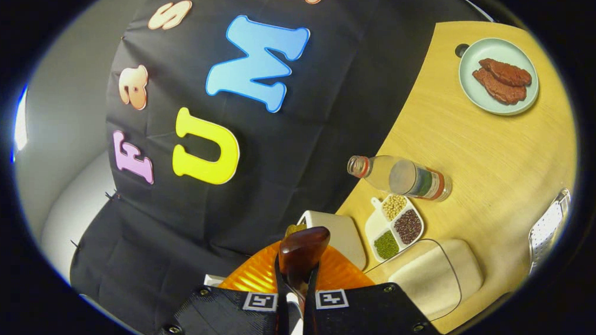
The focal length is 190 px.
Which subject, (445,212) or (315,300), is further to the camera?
(445,212)

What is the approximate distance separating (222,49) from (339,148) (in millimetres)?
613

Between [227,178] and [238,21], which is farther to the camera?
[227,178]

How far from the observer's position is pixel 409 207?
376 millimetres

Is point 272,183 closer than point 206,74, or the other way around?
point 206,74

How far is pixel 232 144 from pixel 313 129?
1.030 feet

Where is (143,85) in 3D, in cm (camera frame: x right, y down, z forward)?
(-71.5, -42.1, 57.2)

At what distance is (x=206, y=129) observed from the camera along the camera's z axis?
667mm

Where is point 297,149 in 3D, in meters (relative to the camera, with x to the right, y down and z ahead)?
(-0.002, -0.075, 0.706)

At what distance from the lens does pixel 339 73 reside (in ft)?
1.81

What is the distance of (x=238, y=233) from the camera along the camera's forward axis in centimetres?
84.5

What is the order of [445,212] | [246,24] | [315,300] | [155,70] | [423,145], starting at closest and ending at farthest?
[315,300] < [445,212] < [423,145] < [246,24] < [155,70]

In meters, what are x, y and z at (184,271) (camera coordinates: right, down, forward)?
(-0.653, 0.701, 0.796)

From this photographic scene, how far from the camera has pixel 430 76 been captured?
37.5 cm

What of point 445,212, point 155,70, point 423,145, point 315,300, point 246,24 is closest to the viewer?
point 315,300

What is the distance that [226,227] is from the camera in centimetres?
83.2

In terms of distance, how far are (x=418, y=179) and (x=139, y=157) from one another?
108.3 centimetres

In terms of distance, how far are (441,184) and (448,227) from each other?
0.333 ft

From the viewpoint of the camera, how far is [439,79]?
0.34 metres

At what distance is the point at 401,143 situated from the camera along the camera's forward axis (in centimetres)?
48.9

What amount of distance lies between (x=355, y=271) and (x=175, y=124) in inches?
32.71

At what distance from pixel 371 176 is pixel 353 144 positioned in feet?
1.48

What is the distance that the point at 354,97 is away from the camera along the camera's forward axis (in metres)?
0.59
